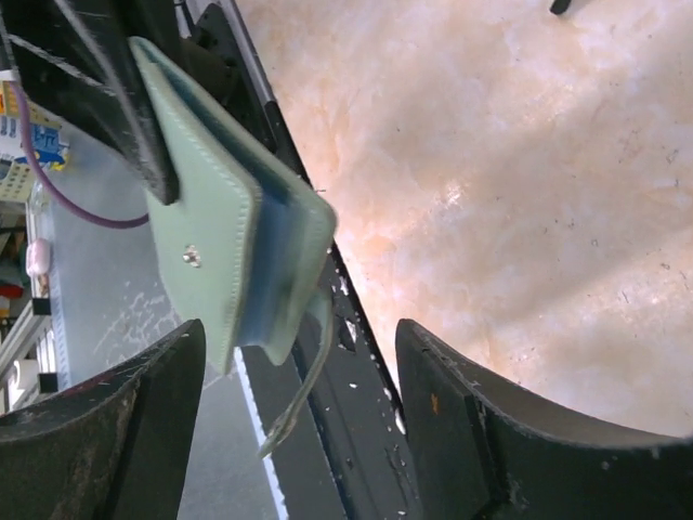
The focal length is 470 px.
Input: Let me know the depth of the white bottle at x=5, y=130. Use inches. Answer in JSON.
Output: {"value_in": 24}
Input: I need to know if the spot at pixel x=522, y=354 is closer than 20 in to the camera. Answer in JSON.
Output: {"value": true}
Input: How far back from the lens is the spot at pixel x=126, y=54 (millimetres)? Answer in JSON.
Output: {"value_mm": 131}
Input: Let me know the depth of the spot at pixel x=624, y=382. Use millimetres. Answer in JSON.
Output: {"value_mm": 211}
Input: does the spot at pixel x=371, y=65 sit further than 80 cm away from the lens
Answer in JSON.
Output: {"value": false}
